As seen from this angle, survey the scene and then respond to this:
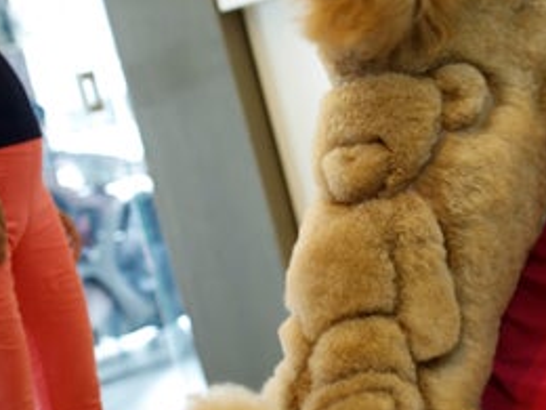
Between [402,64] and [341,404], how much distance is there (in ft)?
0.98

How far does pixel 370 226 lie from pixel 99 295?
263 centimetres

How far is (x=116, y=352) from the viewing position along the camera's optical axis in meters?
3.68

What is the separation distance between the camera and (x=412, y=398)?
1.10 metres

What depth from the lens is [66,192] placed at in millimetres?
3576

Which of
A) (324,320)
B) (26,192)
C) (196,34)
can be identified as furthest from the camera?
(196,34)

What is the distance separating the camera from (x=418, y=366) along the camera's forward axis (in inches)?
44.4

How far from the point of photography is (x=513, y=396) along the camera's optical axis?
3.96 ft

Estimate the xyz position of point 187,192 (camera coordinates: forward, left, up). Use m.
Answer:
(3.28, 0.20, 0.03)

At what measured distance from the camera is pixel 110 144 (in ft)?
11.9

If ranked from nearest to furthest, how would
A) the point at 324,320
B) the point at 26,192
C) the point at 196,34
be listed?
the point at 324,320, the point at 26,192, the point at 196,34

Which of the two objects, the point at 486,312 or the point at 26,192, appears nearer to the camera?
the point at 486,312

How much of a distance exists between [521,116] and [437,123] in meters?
0.09

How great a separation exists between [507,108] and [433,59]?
77 millimetres

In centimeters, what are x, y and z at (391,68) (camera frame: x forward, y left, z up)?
(118, -10, 12)

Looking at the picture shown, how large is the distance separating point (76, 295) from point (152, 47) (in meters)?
1.24

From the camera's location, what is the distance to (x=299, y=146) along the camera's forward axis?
3.16 metres

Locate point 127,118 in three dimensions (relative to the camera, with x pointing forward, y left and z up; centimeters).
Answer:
(361, 38, 23)

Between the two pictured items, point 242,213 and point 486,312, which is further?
point 242,213

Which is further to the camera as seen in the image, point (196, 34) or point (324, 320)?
point (196, 34)

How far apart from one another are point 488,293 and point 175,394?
264 centimetres

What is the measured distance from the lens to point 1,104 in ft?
6.55

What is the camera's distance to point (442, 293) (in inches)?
44.1
